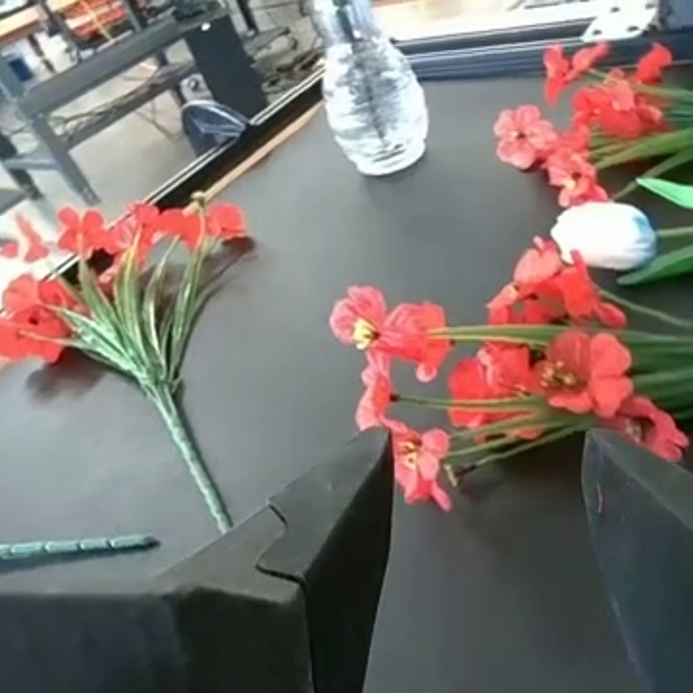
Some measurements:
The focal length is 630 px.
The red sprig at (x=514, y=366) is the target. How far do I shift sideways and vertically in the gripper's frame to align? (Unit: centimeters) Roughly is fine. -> right by 2 cm; down by 3 cm
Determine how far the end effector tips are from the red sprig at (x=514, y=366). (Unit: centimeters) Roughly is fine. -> roughly 13 cm
